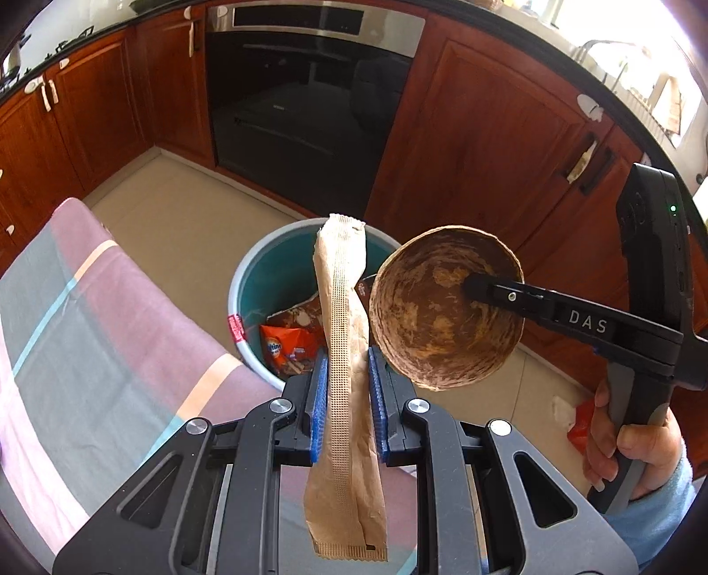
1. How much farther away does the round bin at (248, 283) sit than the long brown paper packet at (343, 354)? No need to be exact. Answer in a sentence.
The extra depth of the round bin at (248, 283) over the long brown paper packet at (343, 354) is 19 centimetres.
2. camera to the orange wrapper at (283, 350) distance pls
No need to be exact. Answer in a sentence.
The distance from the camera to the orange wrapper at (283, 350) is 38 centimetres.
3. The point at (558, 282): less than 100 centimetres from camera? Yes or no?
Yes.
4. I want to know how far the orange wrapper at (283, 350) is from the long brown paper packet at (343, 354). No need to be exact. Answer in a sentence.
The segment joining the orange wrapper at (283, 350) and the long brown paper packet at (343, 354) has a length of 29 centimetres.
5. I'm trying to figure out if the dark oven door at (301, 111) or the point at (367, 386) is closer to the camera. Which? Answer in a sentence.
When the dark oven door at (301, 111) and the point at (367, 386) are compared by distance to the camera, the closer is the point at (367, 386).
